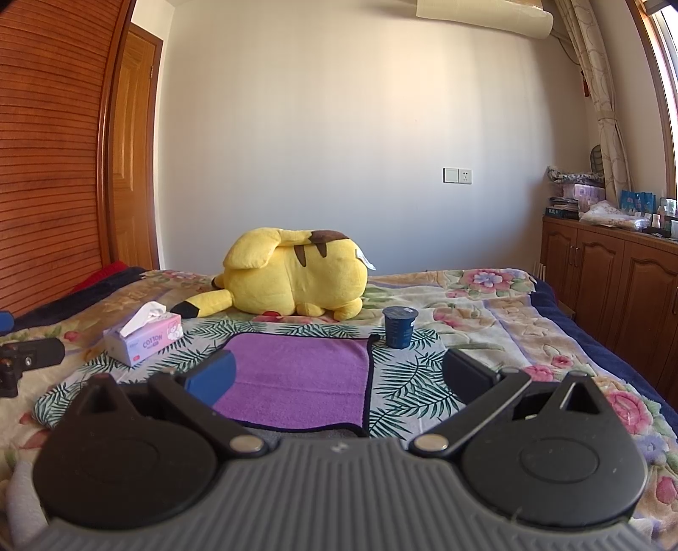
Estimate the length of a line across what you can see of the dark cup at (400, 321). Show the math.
True size ≈ 8.1 cm
Edge pixels: (400, 306), (400, 348)
Size in the image = 348 - 306 = 42 px
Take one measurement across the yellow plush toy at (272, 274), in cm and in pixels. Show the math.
True size ≈ 21.5 cm
Edge pixels: (272, 311), (273, 228)
Size in the image = √((273 - 272)² + (311 - 228)²) = 83 px
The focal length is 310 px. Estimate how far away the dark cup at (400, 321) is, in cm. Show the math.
Distance = focal length × true size / size in the image = 310 × 8.1 / 42 = 59.8 cm
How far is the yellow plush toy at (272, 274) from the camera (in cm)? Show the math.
Distance = focal length × true size / size in the image = 310 × 21.5 / 83 = 80.3 cm
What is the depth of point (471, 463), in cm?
4.8
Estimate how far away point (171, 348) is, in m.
0.55
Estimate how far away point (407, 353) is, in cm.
56.4
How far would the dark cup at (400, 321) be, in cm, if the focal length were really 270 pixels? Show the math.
Distance = focal length × true size / size in the image = 270 × 8.1 / 42 = 52.1 cm
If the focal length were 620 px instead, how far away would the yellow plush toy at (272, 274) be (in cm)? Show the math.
Distance = focal length × true size / size in the image = 620 × 21.5 / 83 = 160.6 cm
